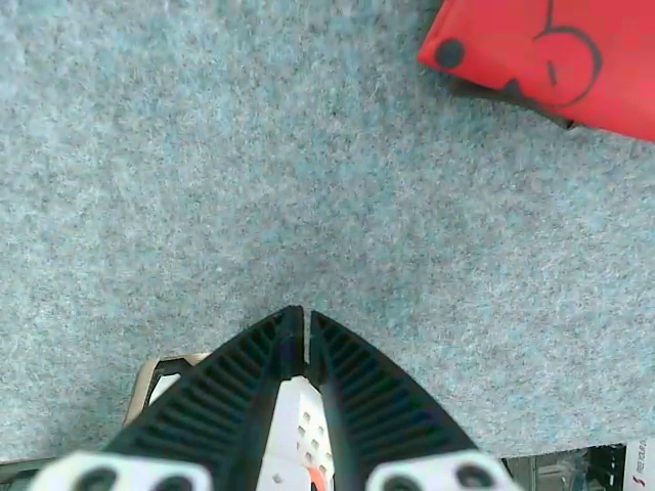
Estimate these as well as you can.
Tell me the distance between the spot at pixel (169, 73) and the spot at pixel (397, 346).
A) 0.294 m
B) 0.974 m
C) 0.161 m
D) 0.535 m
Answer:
C
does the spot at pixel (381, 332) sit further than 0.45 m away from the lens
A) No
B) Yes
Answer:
A
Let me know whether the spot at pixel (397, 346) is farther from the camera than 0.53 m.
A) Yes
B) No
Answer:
B
